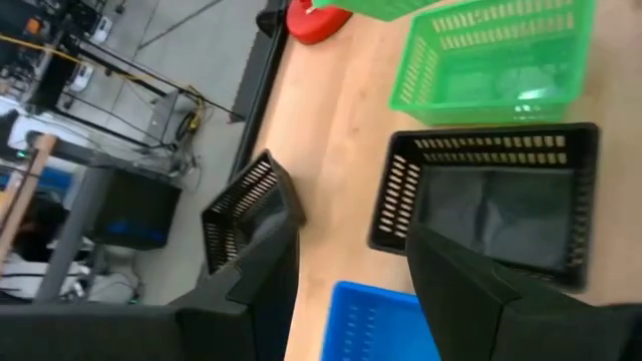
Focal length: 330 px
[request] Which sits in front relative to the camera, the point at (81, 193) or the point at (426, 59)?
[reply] The point at (426, 59)
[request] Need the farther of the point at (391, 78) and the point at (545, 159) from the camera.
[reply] The point at (391, 78)
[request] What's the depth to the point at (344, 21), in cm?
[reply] 51.0 cm
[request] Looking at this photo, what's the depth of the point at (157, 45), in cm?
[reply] 425.8 cm
